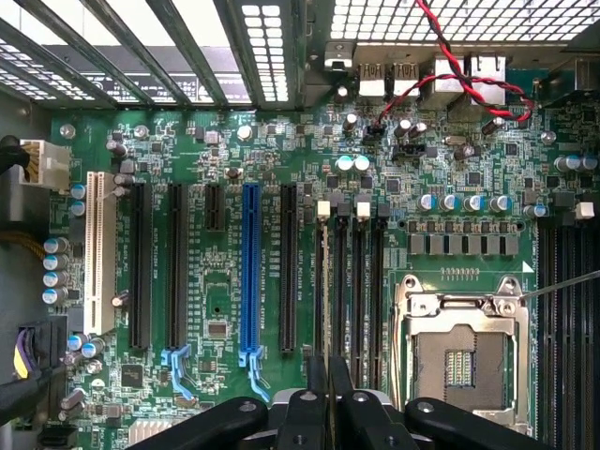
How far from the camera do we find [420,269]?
0.206m

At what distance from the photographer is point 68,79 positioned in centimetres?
16.9

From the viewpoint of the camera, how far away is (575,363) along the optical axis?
0.204 m

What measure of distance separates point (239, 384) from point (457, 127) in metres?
0.190

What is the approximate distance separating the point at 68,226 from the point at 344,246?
0.155m

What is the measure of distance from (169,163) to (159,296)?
0.246ft

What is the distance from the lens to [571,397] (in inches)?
7.96

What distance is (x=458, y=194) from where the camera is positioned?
20.7 centimetres

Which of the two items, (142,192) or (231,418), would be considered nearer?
(231,418)

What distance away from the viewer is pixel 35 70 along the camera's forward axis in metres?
0.161

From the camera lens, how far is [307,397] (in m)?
0.110

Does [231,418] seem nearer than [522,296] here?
Yes

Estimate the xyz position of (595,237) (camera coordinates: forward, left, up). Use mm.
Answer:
(203, -165, -5)

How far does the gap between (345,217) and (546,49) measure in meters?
0.124

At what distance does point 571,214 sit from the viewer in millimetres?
186

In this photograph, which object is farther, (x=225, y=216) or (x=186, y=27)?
(x=225, y=216)

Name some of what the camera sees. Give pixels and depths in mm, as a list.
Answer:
- CPU socket (459,352): 203 mm

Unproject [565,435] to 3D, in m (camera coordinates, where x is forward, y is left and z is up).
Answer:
(0.202, -0.147, -0.114)
